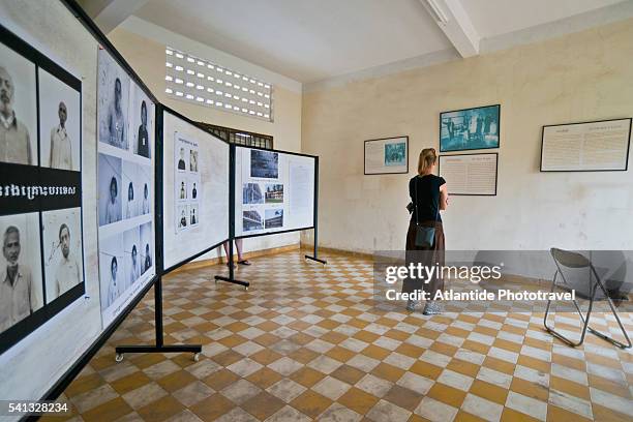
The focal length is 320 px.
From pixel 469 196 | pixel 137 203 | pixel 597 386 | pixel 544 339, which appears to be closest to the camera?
pixel 137 203

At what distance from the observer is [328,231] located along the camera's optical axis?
6.65 m

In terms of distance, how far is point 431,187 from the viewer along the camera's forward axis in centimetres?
317

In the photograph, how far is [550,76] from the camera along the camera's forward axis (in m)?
4.18

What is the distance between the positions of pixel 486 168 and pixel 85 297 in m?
4.94

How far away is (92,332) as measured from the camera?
3.77 feet

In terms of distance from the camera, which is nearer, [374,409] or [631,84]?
[374,409]

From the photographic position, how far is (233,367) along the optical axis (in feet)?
7.43

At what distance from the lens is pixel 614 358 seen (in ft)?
8.11

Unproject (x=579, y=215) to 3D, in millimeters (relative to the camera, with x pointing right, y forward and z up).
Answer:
(3333, 4062, -59)

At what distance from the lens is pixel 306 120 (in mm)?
6836

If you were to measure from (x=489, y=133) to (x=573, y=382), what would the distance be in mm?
3460

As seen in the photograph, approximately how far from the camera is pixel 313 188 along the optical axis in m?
5.54

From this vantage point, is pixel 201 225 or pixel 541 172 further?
pixel 541 172

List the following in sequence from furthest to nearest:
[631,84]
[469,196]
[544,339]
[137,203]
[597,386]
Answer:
[469,196] > [631,84] > [544,339] > [597,386] > [137,203]

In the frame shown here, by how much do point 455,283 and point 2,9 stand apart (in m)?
4.83

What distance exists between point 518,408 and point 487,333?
108cm

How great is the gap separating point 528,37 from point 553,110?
3.47 ft

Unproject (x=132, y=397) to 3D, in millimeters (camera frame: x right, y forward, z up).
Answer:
(-1094, 1912, -1113)

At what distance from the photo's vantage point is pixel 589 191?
398 cm

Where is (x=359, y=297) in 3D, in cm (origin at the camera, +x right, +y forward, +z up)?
(52, 386, -104)

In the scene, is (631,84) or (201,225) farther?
(631,84)

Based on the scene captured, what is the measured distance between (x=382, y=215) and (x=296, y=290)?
247cm
